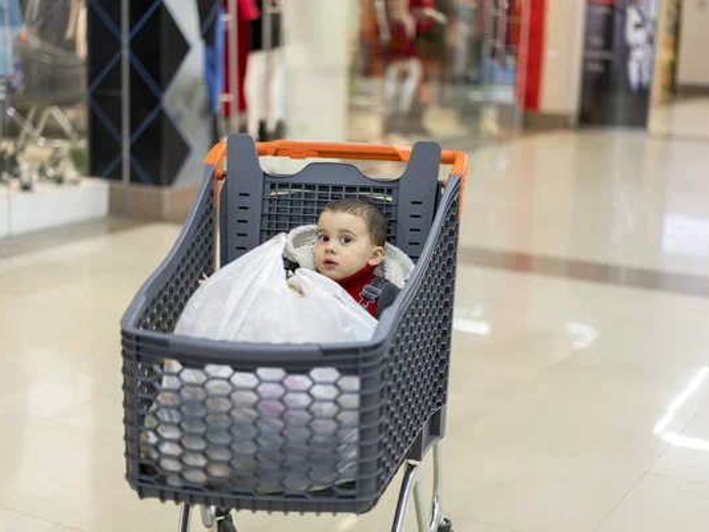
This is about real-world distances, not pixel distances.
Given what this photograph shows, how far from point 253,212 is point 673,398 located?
1813 millimetres

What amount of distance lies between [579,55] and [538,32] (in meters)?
0.52

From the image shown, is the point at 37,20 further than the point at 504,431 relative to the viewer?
Yes

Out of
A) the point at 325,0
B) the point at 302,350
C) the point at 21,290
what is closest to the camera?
the point at 302,350

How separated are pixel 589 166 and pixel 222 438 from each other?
736cm

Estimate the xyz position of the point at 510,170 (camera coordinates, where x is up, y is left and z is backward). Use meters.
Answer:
(0.70, -1.15, -8.43)

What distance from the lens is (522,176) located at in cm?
817

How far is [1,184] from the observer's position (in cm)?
550

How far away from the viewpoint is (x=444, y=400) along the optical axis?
225 cm

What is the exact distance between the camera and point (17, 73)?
5597 mm

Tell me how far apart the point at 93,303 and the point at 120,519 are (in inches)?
74.4

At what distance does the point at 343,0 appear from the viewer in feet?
26.4

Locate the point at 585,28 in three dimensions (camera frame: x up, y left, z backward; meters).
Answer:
(2.36, -2.30, -11.37)

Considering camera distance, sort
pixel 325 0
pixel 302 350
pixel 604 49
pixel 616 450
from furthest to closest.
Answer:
pixel 604 49, pixel 325 0, pixel 616 450, pixel 302 350

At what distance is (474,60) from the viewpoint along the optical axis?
1003 cm

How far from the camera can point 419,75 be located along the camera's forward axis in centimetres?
916

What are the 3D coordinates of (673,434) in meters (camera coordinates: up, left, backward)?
(-0.48, -0.91, -3.26)

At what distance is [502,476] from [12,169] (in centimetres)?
350

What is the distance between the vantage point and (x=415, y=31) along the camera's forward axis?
9001 mm

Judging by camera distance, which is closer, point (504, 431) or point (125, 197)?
point (504, 431)

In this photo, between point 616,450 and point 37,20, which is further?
point 37,20

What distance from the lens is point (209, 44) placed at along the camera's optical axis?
625cm

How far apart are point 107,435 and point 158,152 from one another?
3.13 m
